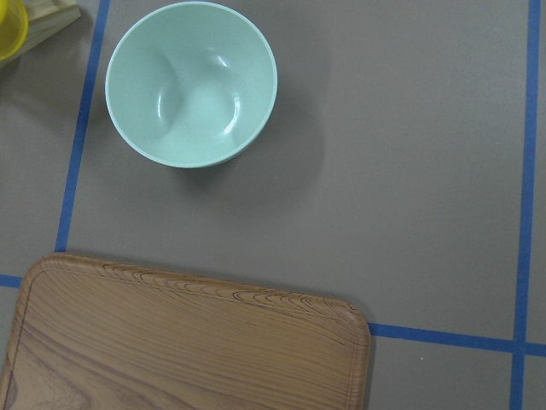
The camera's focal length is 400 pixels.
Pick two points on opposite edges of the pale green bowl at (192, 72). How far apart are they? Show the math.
Actual size ≈ 13.4 cm
Edge pixels: (106, 84), (276, 84)
Size in the image = 276 − 106 = 170 px
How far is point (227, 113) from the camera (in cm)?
35.6
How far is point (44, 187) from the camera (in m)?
0.363
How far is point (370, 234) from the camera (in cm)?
34.1
